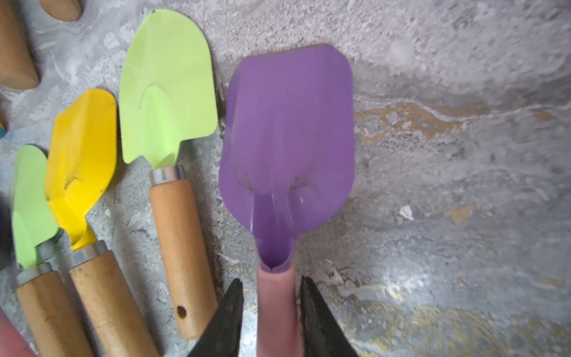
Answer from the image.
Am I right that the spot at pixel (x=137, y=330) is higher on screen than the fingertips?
No.
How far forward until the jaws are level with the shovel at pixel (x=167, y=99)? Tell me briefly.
Roughly 6.7 cm ahead of the tips.
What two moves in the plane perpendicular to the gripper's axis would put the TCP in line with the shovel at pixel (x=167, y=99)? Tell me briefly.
Approximately 6.7 cm to the left and 7.2 cm up.
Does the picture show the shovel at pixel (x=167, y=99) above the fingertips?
Yes.
